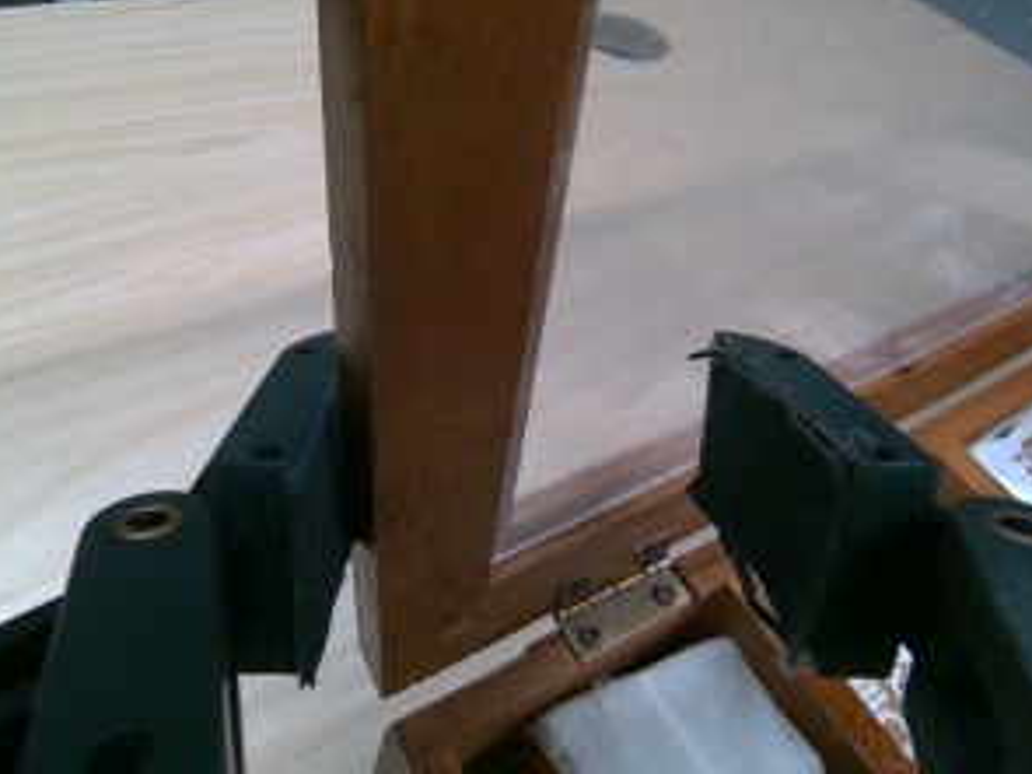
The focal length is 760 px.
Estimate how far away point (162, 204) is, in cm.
24.5
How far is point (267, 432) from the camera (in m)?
0.074
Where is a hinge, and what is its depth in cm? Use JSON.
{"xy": [631, 593], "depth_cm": 12.7}
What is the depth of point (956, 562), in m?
0.065
